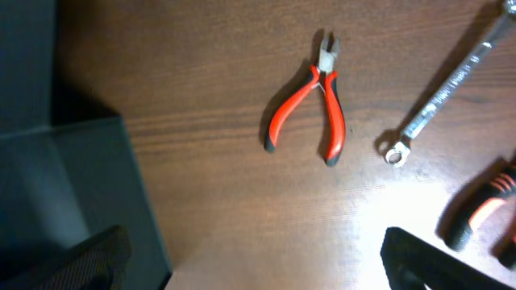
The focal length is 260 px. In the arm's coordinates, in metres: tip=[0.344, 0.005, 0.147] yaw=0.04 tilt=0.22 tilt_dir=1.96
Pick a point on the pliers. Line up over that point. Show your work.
Pliers: at (326, 55)
Going straight down, the gripper lands at: (269, 147)
Offset right in the picture: about 0.046 m
Offset up in the picture: about 0.079 m
Picture right, in the arm's axes = (cos(yaw), sin(yaw)) = (cos(0.04), sin(0.04)) = (0.999, 0.040)
Picture up, in the arm's axes = (-sin(yaw), cos(yaw)) = (-0.040, 0.999)
Move = offset right * picture right + offset up * picture up = 0.046 * (0.999, 0.040) + 0.079 * (-0.040, 0.999) = (0.043, 0.081) m
Goal = tip + move = (0.344, 0.005) + (0.043, 0.081) = (0.387, 0.086) m
Length of the move = sqrt(0.043^2 + 0.081^2) = 0.092 m
Lined up before moving (within 0.02 m)? 0.092 >= 0.02, so no
